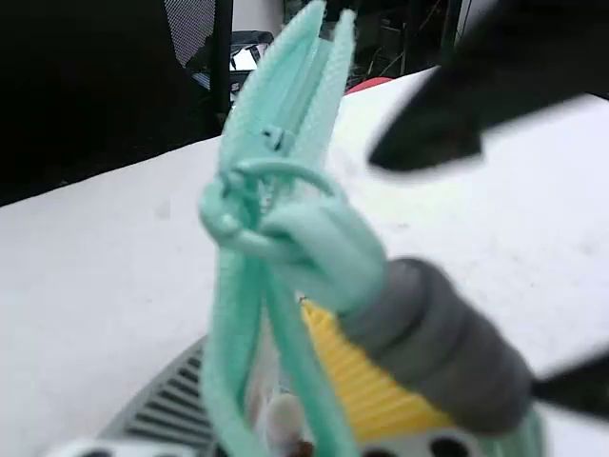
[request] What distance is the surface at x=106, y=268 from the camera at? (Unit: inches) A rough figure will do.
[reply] Its depth is about 15 in.
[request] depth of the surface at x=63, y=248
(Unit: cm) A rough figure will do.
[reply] The camera is 41 cm from the surface at x=63, y=248.
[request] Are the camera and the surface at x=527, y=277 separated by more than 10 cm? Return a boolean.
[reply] true
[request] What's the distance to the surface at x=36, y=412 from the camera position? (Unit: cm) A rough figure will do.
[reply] The depth is 28 cm.
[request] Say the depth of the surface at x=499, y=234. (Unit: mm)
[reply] About 365 mm.
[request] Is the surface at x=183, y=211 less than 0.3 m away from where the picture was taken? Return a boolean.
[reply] false
